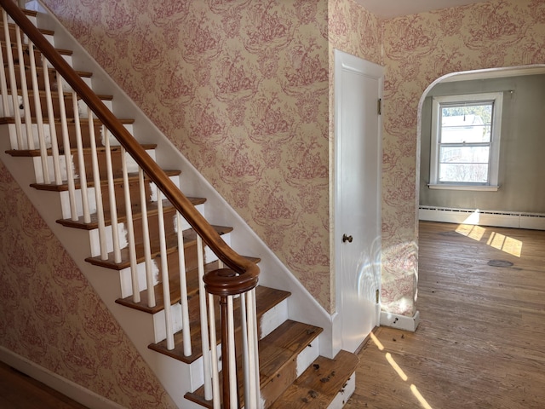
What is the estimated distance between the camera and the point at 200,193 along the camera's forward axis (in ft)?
9.30

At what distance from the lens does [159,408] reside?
2104 millimetres

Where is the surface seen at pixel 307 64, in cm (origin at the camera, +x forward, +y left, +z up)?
(228, -20, 80)

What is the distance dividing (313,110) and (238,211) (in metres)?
0.85

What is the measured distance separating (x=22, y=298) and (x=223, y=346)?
1935 millimetres

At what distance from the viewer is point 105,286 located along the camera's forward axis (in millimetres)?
2107

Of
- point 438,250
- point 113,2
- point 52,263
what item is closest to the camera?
point 52,263

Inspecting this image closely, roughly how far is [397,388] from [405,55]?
2.28 m

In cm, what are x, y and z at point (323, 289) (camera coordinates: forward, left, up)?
(247, -31, -52)

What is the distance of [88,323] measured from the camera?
2326 millimetres

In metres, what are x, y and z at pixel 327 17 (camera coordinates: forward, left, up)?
(2.18, -0.30, 1.02)

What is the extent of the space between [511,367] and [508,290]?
60.7 inches

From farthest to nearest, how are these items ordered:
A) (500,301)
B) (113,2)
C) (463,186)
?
(463,186), (500,301), (113,2)

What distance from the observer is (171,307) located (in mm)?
2072

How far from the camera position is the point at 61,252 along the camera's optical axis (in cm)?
230

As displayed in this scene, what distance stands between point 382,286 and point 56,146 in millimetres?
2557

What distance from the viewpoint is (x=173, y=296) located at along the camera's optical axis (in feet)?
6.85

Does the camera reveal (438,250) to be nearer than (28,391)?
No

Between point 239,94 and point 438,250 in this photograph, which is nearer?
point 239,94

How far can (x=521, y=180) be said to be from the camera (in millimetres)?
6531

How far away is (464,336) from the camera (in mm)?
3131

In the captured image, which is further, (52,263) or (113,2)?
(113,2)

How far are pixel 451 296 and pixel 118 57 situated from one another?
11.9 ft
